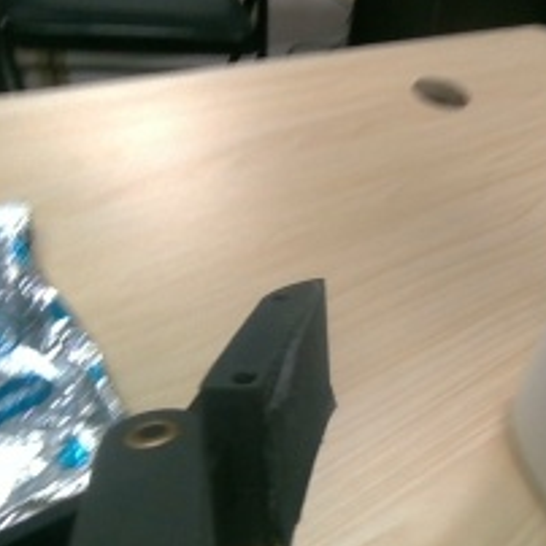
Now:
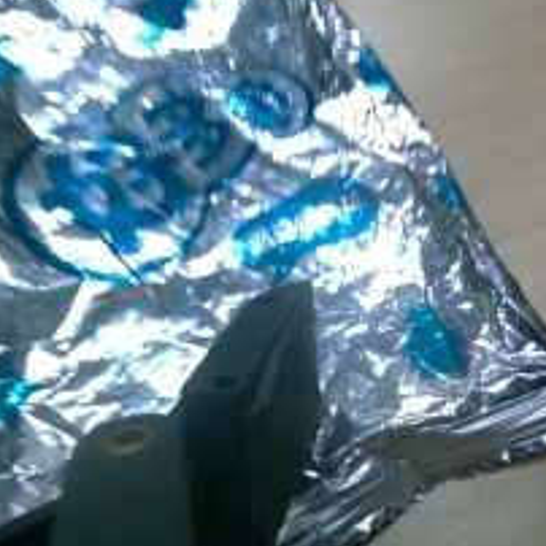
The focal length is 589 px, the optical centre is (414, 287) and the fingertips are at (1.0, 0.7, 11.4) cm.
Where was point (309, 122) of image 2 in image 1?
[15, 346]
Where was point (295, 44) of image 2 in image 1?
[10, 301]
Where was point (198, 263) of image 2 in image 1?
out of view
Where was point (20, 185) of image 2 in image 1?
out of view
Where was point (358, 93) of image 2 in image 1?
[49, 324]
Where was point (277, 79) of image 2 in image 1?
out of view
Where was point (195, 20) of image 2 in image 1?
out of view
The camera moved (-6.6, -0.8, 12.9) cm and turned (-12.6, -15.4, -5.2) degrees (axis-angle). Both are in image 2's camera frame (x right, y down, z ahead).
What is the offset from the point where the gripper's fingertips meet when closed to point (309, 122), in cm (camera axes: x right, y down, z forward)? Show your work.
In image 1: (15, 346)
Lens distortion: small
Without the rotation = (15, 346) rotated by (12.6, 15.4, 5.2) degrees = (215, 191)
Disparity in x = 215 - 309 = -94 px
Pixels from centre = 215 - 414 = -199 px
Depth = (focal length * move right - pixels from centre * move ahead) / disparity = (589 * (-6.6) - (-199) * 12.9) / (-94) = (-3887.4 - (-2567.1)) / (-94) = -1320.3 / (-94) = 14.0 cm
Right of the camera = (x - centre x) * depth / focal length = (309 - 414) * 14.0 / 589 = -2.5 cm
Down from the camera = (y - centre y) * depth / focal length = (122 - 287) * 14.0 / 589 = -3.9 cm
Offset = (right, down, depth) - fingertips = (-2.5, -3.9, 14.0) - (1.0, 0.7, 11.4) = (-3.5, -4.6, 2.6) cm
Between the fingers? no
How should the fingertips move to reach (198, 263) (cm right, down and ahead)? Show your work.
In image 1: out of view, so can't triangulate
Depth by eye ≈ 12.0 cm
Right of the camera = (x - centre x) * depth / focal length = (198 - 414) * 12.0 / 589 = -4.4 cm
Down from the camera = (y - centre y) * depth / focal length = (263 - 287) * 12.0 / 589 = -0.5 cm
Offset = (right, down, depth) - fingertips = (-4.4, -0.5, 12.0) - (1.0, 0.7, 11.4) = (-5.4, -1.2, 0.6) cm
Between the fingers? no
